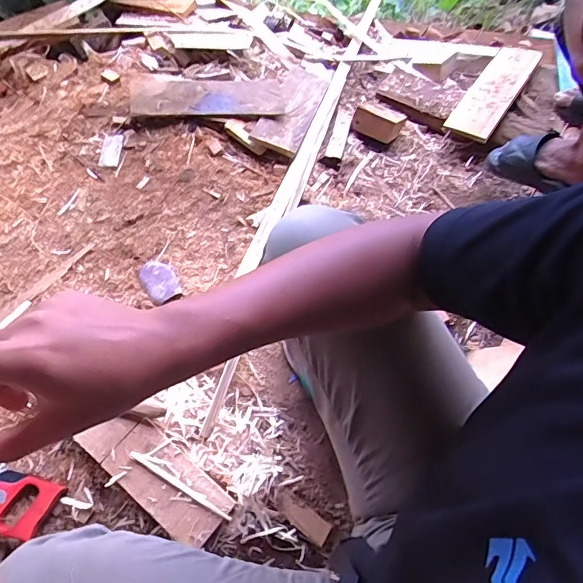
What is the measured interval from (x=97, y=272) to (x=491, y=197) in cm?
89.4

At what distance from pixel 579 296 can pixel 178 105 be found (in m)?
1.03

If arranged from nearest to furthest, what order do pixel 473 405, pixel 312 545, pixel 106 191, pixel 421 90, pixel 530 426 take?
pixel 530 426 < pixel 473 405 < pixel 312 545 < pixel 106 191 < pixel 421 90

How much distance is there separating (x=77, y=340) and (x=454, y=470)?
0.27 meters

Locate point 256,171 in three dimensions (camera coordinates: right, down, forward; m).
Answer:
(-0.081, -0.281, 1.040)

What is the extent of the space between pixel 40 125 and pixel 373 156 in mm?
807

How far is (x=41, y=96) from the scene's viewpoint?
44.03 inches

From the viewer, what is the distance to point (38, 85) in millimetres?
1131

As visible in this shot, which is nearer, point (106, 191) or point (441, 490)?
point (441, 490)

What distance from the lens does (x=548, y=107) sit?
1.12 meters

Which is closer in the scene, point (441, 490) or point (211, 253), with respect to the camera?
point (441, 490)

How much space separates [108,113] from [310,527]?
39.93 inches

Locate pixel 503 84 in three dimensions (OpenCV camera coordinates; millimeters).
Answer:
(520, -509, 1091)

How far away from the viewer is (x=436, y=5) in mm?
1537

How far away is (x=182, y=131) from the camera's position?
107.1cm

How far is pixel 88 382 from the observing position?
26.7 cm

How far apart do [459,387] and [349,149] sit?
0.78 metres

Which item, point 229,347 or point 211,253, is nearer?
point 229,347

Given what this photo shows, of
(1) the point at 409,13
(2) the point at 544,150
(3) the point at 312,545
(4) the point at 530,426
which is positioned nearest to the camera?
(4) the point at 530,426

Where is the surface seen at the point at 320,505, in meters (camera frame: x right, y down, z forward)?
(0.049, 0.360, 0.750)

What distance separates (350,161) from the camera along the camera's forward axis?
3.535 ft

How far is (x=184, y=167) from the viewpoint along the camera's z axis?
1040mm

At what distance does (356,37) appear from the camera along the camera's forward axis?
1.33 metres
